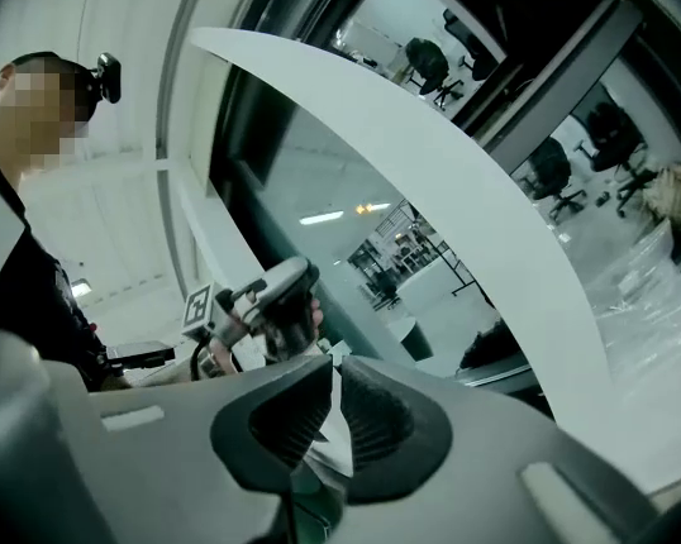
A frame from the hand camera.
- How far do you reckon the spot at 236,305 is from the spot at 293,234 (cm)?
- The 3D distance between the spot at 236,305 and the spot at 293,234 comes to 94.4 cm.
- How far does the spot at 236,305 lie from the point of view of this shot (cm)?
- The spot at 236,305 appears at a camera distance of 22.6 cm.
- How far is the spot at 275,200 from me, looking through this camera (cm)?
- The distance between the lens and the spot at 275,200 is 120.2 cm.
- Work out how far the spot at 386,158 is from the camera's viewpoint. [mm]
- The spot at 386,158 lies at roughly 182 mm from the camera.
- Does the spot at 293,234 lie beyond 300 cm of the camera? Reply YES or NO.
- NO.
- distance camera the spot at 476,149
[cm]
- From the lens, the spot at 476,149 is about 12.6 cm away.
